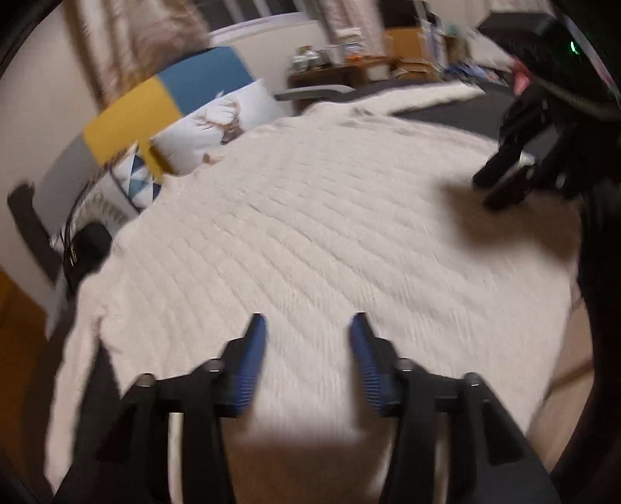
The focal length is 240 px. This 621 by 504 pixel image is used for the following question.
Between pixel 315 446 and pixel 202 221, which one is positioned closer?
pixel 315 446

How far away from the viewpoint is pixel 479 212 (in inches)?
5.45

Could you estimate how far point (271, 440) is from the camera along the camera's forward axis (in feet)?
0.310

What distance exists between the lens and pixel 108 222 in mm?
580

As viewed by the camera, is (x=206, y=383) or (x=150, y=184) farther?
(x=150, y=184)

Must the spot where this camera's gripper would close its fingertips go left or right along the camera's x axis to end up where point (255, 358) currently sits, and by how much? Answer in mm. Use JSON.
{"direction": "left", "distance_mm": 23}

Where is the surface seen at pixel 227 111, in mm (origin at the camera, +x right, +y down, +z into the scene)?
(-285, -533, 715)

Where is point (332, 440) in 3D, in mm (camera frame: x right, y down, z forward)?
(12, 86, 88)

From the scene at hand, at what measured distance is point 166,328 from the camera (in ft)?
0.517

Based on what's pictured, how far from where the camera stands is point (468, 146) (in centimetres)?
19.2

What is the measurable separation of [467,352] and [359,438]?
2.61 inches

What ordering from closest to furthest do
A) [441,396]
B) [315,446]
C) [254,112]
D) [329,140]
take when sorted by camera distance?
[441,396] → [315,446] → [329,140] → [254,112]

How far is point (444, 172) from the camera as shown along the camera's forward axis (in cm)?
17.6

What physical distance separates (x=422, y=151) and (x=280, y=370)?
0.759 feet

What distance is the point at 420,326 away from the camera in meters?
0.110

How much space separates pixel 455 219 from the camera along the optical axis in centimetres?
14.3

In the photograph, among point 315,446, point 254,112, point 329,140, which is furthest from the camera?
point 254,112

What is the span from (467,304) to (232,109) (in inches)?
35.95

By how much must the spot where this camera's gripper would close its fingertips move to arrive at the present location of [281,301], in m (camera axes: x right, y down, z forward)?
(-0.015, -0.008, 0.015)

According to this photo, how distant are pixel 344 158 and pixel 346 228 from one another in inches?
4.19

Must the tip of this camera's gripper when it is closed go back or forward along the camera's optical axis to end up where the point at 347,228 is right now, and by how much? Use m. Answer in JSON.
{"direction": "forward", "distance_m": 0.037}

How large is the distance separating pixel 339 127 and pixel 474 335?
0.300 metres

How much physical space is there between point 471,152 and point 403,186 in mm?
103

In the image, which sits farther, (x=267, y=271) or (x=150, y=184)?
(x=150, y=184)

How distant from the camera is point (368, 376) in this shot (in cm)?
8.3

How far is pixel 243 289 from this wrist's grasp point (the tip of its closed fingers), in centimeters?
5.4

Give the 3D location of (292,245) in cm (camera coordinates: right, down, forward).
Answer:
(-1.0, -0.9, 17.3)
